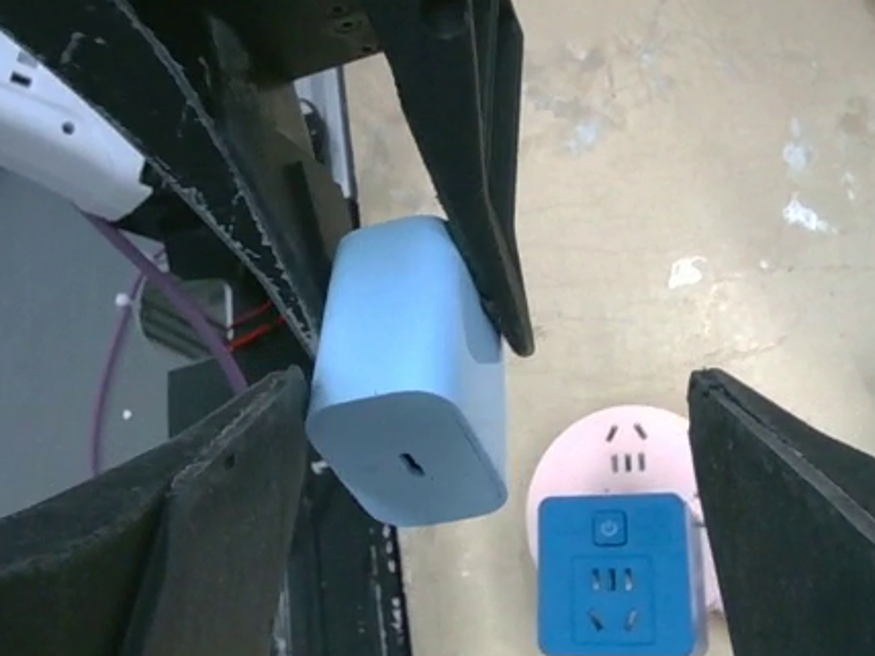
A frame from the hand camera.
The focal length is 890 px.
The Euclidean distance from the gripper fingertips to the pink socket is 289 mm.
The lateral shift required before the jaws line up with the light blue charger block is 15 mm left.
